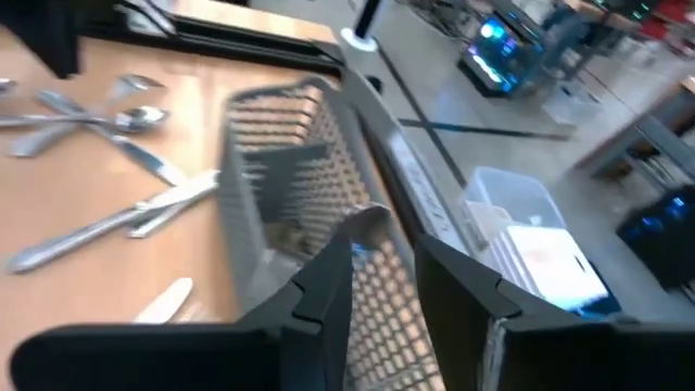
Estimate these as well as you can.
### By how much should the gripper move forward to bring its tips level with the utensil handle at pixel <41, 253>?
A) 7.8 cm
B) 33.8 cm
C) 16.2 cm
C

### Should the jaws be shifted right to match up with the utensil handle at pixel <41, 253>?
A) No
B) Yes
A

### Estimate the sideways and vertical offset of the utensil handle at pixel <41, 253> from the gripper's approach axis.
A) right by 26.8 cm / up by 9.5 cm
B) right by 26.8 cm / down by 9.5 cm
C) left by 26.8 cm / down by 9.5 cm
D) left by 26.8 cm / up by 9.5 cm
C

